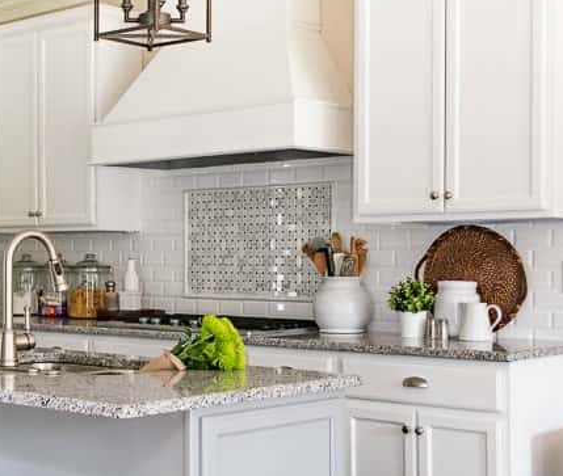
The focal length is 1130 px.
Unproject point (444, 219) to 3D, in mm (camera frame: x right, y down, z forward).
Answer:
(596, -66, 4219)

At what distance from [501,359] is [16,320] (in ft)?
8.59

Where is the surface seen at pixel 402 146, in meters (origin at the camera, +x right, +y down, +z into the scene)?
(0.45, -0.34, 4.28)

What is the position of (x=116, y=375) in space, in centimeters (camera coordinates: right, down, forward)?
(-44, 36, 295)

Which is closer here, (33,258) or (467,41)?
(467,41)

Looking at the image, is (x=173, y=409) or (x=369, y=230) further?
(x=369, y=230)

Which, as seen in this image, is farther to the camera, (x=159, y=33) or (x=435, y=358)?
(x=435, y=358)

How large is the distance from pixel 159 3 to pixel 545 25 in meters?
1.80

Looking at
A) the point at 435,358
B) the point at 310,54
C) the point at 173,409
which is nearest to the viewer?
the point at 173,409

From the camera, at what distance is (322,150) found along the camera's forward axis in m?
4.57

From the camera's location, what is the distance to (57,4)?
19.7 feet

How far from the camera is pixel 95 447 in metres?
2.81

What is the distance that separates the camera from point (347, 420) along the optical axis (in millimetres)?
4128

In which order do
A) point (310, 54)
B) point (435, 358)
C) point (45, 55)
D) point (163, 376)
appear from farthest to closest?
point (45, 55) > point (310, 54) > point (435, 358) > point (163, 376)

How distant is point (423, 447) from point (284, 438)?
1.20 m

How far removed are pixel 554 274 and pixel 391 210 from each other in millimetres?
640

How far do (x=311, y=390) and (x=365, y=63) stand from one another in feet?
6.24

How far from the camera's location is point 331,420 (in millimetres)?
2981

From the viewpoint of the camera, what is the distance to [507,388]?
3713mm

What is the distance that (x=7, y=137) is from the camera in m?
5.88

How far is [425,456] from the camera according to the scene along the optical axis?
153 inches

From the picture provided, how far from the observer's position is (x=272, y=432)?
110 inches

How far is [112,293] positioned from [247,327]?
41.9 inches
